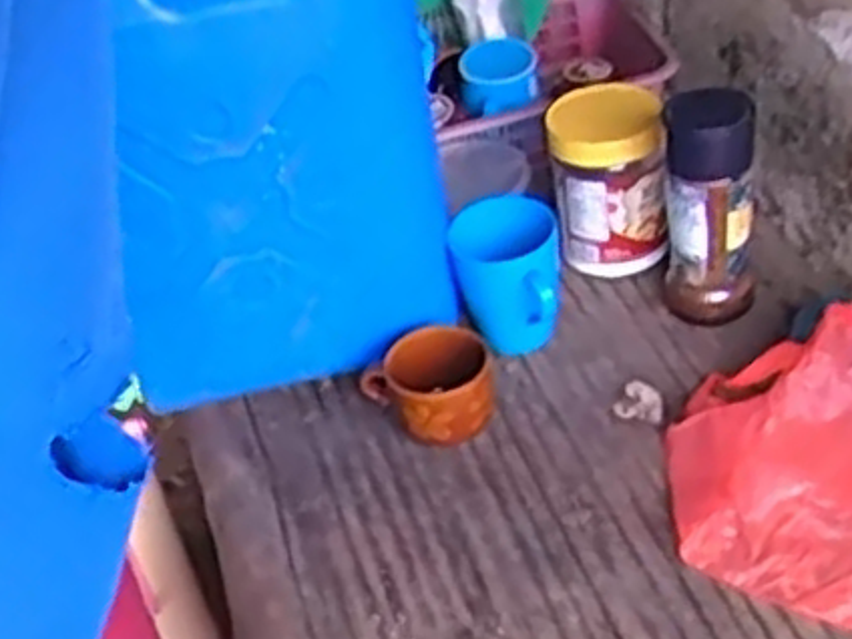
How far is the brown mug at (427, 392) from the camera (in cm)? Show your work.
Edge pixels: (359, 385), (495, 385)
Actual span ≈ 10.7 cm
Span in the image = 495 - 359 = 136 px
Focal length ≈ 1280 px
Distance = focal length * actual span / span in the image = 1280 * 10.7 / 136 = 100.7 cm
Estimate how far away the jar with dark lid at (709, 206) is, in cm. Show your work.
Edge pixels: (709, 87), (709, 324)
Actual span ≈ 18.9 cm
Span in the image = 324 - 87 = 237 px
Distance = focal length * actual span / span in the image = 1280 * 18.9 / 237 = 102.1 cm
